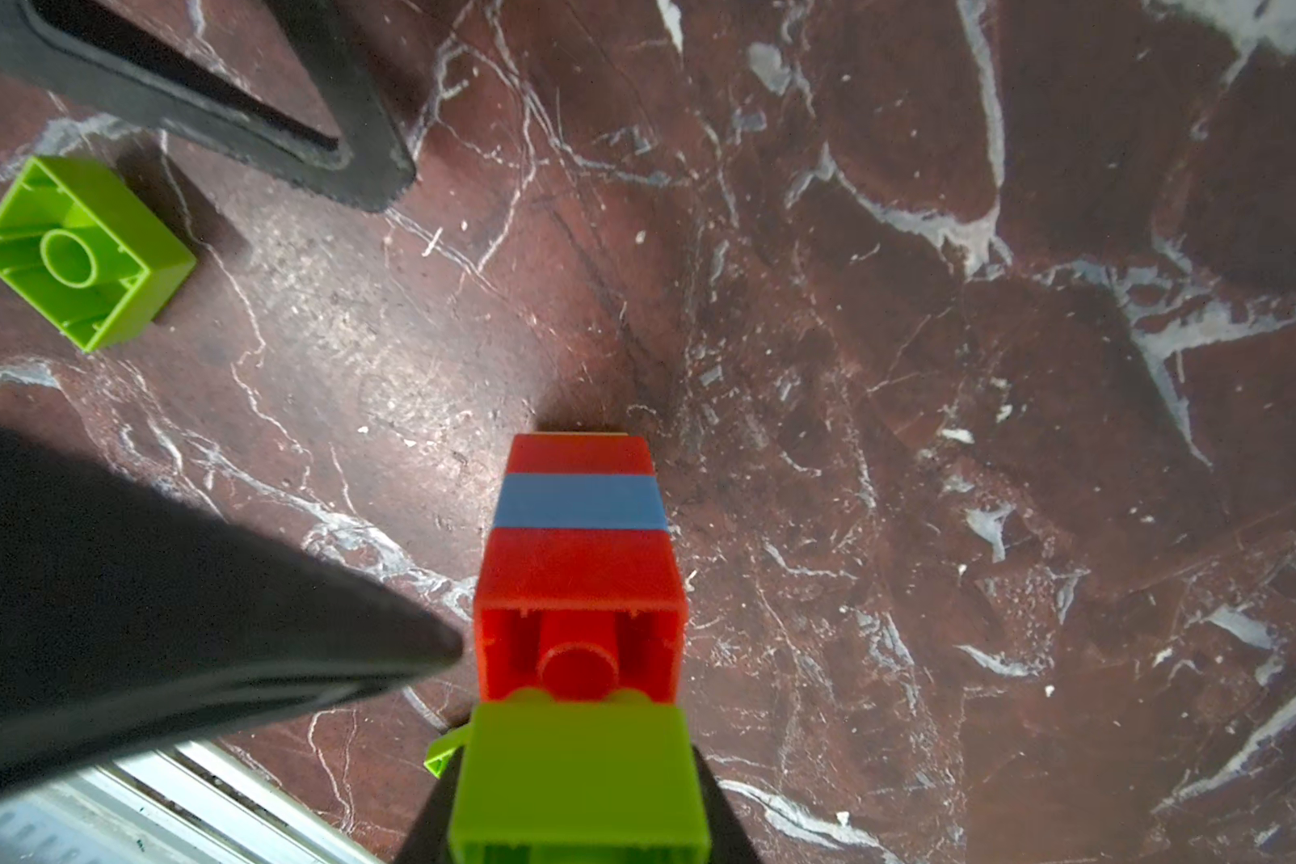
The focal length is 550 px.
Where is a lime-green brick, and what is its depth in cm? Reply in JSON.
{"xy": [77, 245], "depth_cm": 13.9}
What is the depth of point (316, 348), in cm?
16.7
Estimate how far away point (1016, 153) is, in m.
0.143
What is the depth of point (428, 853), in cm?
7.0
